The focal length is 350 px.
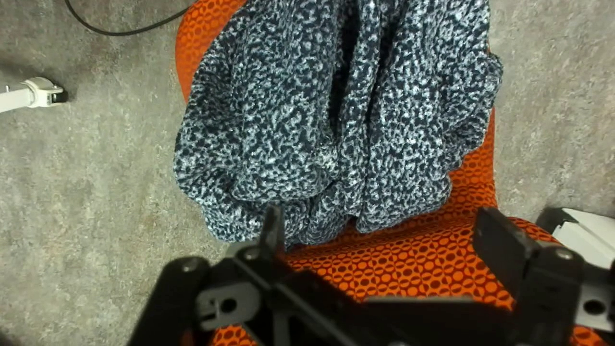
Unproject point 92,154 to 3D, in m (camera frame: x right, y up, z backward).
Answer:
(-0.745, 0.068, -1.212)

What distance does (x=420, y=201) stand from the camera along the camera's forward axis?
506 millimetres

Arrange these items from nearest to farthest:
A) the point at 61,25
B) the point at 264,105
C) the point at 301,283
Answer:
the point at 301,283 < the point at 264,105 < the point at 61,25

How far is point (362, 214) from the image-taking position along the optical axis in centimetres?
51.6

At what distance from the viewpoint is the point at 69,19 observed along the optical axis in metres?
1.051

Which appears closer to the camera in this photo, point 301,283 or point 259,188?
point 301,283

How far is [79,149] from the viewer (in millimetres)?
1207

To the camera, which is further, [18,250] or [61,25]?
[18,250]

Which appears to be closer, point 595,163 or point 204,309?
point 204,309

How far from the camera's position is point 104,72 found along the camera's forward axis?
1106mm

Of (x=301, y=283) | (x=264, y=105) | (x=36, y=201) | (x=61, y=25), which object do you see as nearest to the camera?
(x=301, y=283)

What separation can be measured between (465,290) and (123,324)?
151.5cm

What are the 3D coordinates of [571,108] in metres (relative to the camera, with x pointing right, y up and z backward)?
(0.784, 0.195, -1.057)

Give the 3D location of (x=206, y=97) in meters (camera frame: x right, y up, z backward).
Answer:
(-0.132, 0.099, -0.457)

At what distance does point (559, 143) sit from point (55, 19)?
5.181 feet

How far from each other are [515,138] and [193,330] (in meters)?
1.223

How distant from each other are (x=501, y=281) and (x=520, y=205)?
121.6cm

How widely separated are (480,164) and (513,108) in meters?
0.572

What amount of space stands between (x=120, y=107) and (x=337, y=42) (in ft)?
3.161

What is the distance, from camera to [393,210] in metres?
0.502

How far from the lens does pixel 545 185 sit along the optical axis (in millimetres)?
1147

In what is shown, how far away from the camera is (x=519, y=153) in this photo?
3.660ft

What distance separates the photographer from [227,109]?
457 mm
